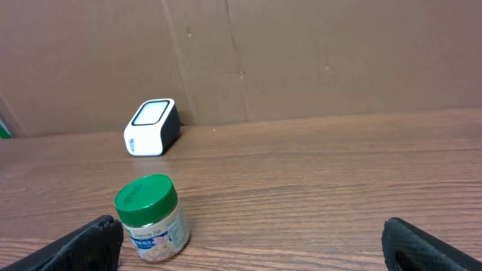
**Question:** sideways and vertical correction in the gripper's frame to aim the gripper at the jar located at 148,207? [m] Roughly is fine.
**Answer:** Left: 0.12 m; down: 0.12 m.

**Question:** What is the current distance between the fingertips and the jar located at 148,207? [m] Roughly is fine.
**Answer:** ~0.22 m.

